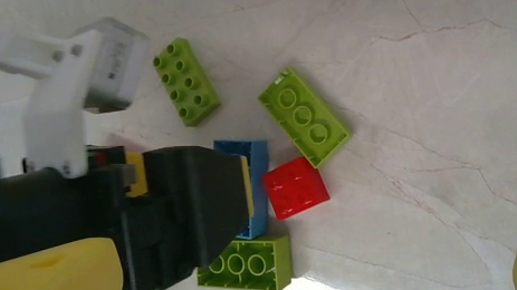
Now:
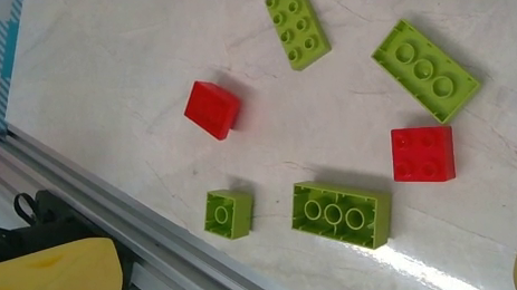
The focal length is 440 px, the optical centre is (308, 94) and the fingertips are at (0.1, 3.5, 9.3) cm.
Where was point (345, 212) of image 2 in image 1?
[247, 260]
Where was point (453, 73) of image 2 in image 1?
[325, 120]
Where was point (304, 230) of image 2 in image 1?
[210, 285]
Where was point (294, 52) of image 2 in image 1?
[184, 110]
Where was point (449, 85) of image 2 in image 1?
[323, 131]
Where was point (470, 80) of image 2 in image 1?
[338, 127]
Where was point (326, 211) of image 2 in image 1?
[229, 262]
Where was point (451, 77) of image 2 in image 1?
[324, 124]
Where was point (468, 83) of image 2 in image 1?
[336, 129]
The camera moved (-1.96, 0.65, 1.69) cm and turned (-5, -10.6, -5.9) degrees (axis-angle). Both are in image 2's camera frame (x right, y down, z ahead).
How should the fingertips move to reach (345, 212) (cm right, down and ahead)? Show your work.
Match in image 1: (247, 260)
Lens distortion: small
Corrected for the turn = (247, 260) rotated by (5, 10.6, 5.9) degrees = (315, 213)
Disparity in x = 315 − 345 = -30 px
Pixels from centre = 315 − 308 = 7 px
Depth = (focal length × move right − pixels from centre × move ahead) ÷ disparity = (440 × (-1.96) − 7 × 1.69) ÷ (-30) = (-862.4 − 11.83) ÷ (-30) = -874.23 ÷ (-30) = 29.1 cm
Right of the camera = (x − centre x) × depth ÷ focal length = (345 − 308) × 29.1 ÷ 440 = 2.4 cm
Down from the camera = (y − centre y) × depth ÷ focal length = (212 − 94) × 29.1 ÷ 440 = 7.8 cm
Offset = (right, down, depth) − fingertips = (2.4, 7.8, 29.1) − (0.1, 3.5, 9.3) = (2.3, 4.3, 19.8) cm
If I closed now, would that point be between the fingertips? no
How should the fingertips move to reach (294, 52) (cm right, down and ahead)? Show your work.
Match in image 1: (184, 110)
Lens distortion: small
Corrected for the turn = (184, 110) rotated by (5, 10.6, 5.9) degrees = (269, 63)
Disparity in x = 269 − 294 = -25 px
Pixels from centre = 269 − 308 = -39 px
Depth = (focal length × move right − pixels from centre × move ahead) ÷ disparity = (440 × (-1.96) − (-39) × 1.69) ÷ (-25) = (-862.4 − (-65.91)) ÷ (-25) = -796.49 ÷ (-25) = 31.9 cm
Right of the camera = (x − centre x) × depth ÷ focal length = (294 − 308) × 31.9 ÷ 440 = -1.0 cm
Down from the camera = (y − centre y) × depth ÷ focal length = (52 − 94) × 31.9 ÷ 440 = -3.0 cm
Offset = (right, down, depth) − fingertips = (-1.0, -3.0, 31.9) − (0.1, 3.5, 9.3) = (-1.1, -6.5, 22.6) cm
If I closed now, would that point be between the fingertips? no
